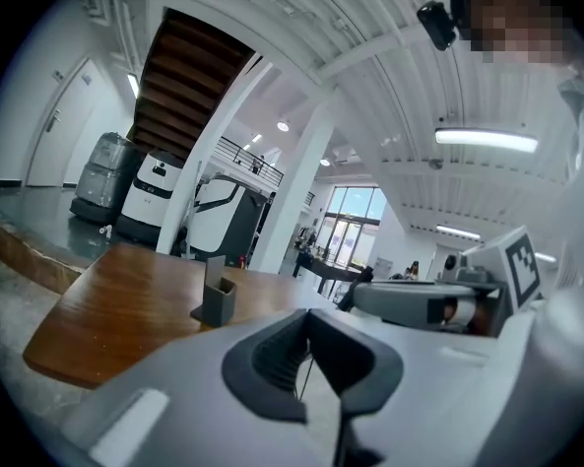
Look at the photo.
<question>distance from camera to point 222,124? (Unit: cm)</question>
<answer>It's roughly 107.5 cm from the lens.</answer>
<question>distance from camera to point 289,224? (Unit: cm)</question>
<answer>It's roughly 134.3 cm from the lens.</answer>
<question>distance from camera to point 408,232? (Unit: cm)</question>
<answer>It's roughly 462.0 cm from the lens.</answer>
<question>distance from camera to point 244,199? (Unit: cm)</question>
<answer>It's roughly 149.5 cm from the lens.</answer>
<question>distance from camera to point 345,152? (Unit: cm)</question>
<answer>It's roughly 585.6 cm from the lens.</answer>
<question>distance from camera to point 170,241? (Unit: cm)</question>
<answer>It's roughly 111.0 cm from the lens.</answer>
